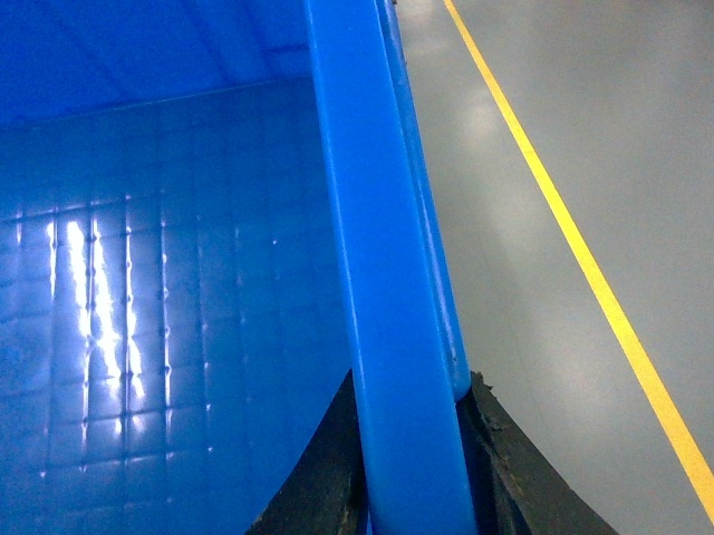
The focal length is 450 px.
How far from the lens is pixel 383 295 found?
74 mm

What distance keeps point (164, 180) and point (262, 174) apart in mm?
60

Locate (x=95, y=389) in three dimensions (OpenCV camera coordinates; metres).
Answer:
(-0.144, 0.060, 0.237)

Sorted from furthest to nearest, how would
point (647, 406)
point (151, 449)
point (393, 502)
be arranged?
point (647, 406), point (151, 449), point (393, 502)

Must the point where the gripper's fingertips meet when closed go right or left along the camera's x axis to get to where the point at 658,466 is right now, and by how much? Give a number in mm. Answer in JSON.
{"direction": "right", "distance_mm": 730}

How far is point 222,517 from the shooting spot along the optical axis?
23.4cm

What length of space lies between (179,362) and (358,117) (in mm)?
196

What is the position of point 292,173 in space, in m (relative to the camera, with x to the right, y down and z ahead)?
(-0.042, -0.061, 0.262)

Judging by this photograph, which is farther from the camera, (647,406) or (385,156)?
(647,406)

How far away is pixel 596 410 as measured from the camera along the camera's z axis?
1170 mm

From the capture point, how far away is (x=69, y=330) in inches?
9.74

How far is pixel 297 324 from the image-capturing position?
0.24m

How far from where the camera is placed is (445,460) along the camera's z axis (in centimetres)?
6.7

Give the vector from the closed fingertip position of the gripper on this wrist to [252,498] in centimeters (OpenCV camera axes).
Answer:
(-6.7, 9.2, 13.0)

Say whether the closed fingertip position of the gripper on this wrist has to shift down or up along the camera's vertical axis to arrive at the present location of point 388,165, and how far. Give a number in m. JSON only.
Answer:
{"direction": "up", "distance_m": 0.043}

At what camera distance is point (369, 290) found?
7.4 centimetres

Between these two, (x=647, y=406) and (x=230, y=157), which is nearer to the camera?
(x=230, y=157)

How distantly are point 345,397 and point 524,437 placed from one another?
32mm

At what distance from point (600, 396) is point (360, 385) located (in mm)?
1319

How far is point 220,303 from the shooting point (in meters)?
0.24

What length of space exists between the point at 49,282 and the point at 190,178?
100 millimetres

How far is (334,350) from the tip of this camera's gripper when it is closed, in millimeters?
139

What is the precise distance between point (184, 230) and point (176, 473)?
13.2 cm

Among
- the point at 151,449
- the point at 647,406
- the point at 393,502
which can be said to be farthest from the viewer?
the point at 647,406

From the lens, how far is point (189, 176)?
0.876ft

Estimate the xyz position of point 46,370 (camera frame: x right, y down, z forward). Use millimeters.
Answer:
(-174, 51, 243)
